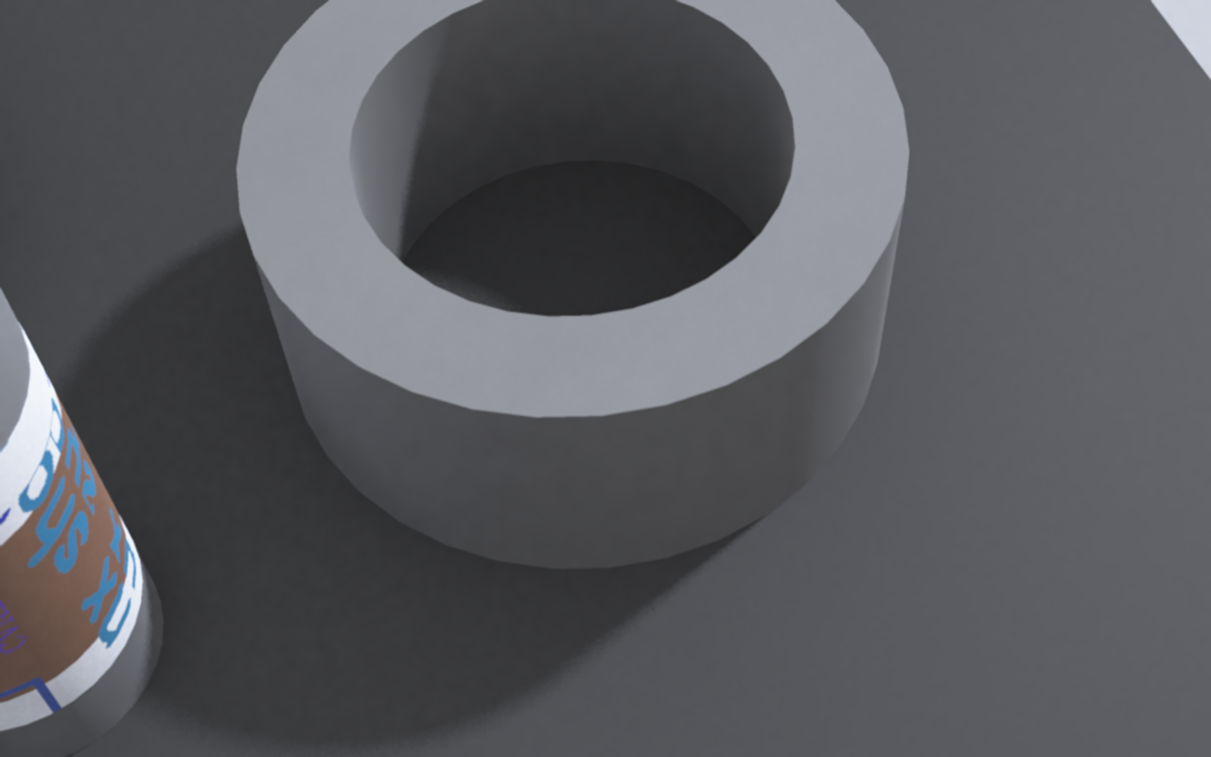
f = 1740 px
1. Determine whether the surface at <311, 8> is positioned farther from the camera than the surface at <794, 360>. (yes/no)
Yes
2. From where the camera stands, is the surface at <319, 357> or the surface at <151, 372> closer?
The surface at <319, 357>
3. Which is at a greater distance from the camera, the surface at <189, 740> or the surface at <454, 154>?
The surface at <454, 154>
